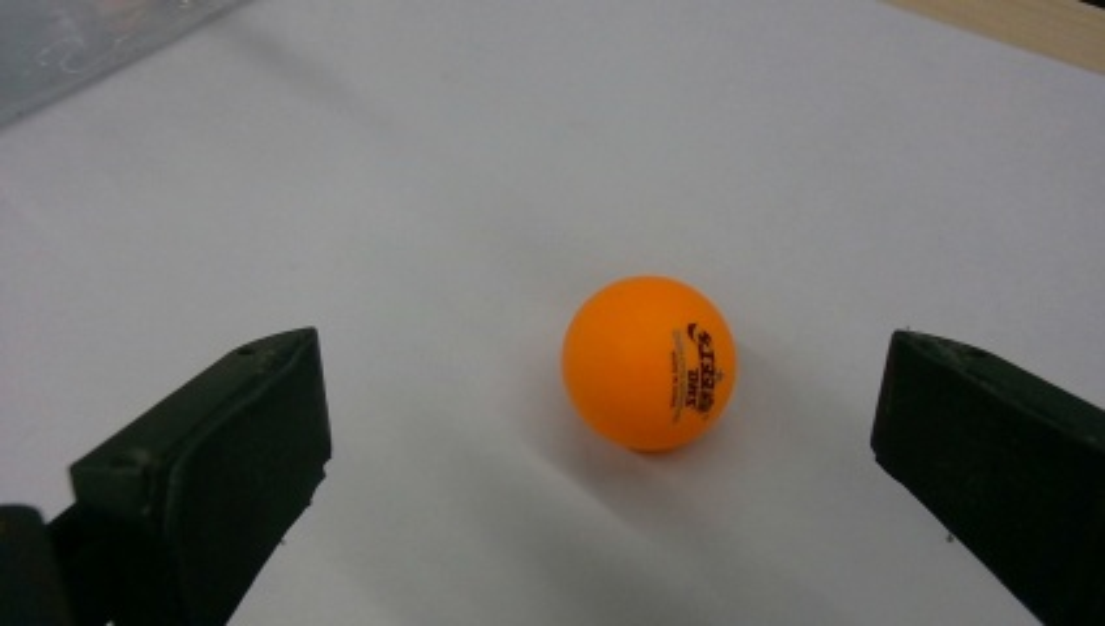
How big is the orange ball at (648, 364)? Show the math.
Actual size ~ 3.8 cm
Opposite edges: (648, 277), (648, 452)
Size in the image = 452 - 277 = 175 px
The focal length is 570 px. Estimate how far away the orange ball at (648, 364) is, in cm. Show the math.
Depth = focal length * actual size / size in the image = 570 * 3.8 / 175 = 12.4 cm
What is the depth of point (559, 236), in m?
0.175
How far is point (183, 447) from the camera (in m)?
0.057
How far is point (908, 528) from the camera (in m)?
0.130
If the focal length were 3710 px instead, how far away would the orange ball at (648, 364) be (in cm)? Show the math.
Depth = focal length * actual size / size in the image = 3710 * 3.8 / 175 = 80.6 cm
